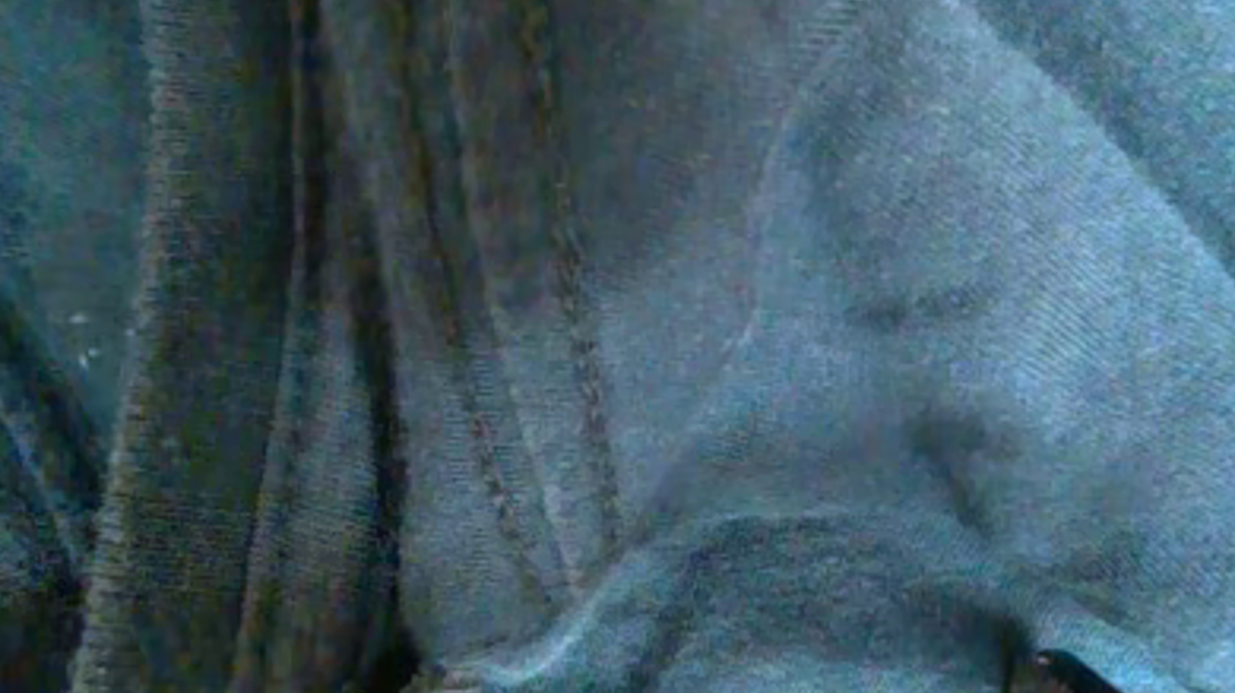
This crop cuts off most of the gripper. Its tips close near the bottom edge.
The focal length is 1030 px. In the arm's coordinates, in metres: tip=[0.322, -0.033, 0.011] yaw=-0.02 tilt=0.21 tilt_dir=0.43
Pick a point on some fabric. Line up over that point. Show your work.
Fabric: at (742, 232)
Spot straight below the gripper: (734, 666)
Error right in the image: about 0.001 m
Error up in the image: about 0.042 m
Image right, in the arm's axes = (cos(yaw), sin(yaw)) = (cos(-0.02), sin(-0.02)) = (1.000, -0.020)
Image up, in the arm's axes = (-sin(yaw), cos(yaw)) = (0.020, 1.000)
Move = error right * image right + error up * image up = 0.001 * (1.000, -0.020) + 0.042 * (0.020, 1.000) = (0.002, 0.042) m
New position = tip + move = (0.322, -0.033) + (0.002, 0.042) = (0.324, 0.009) m
Distance to move = sqrt(0.002^2 + 0.042^2) = 0.042 m
Lined up already (within 0.02 m)? 0.042 >= 0.02, so no
